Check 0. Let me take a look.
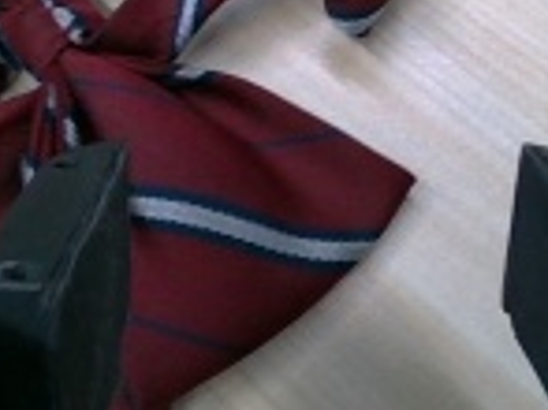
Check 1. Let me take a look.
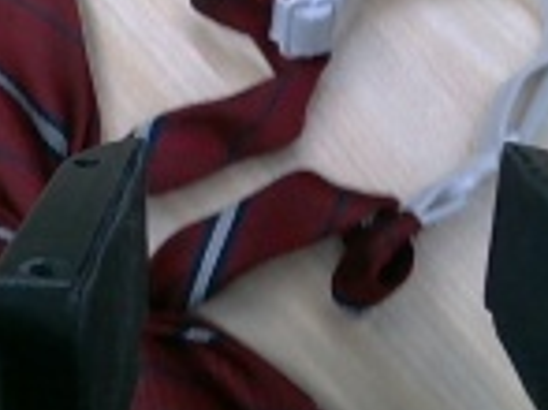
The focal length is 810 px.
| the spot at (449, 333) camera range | 0.159 metres |
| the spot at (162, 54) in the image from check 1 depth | 0.169 metres |
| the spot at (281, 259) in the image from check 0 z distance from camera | 0.128 metres |
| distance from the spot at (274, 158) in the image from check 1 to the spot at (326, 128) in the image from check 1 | 0.012 metres |
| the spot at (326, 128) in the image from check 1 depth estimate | 0.166 metres |
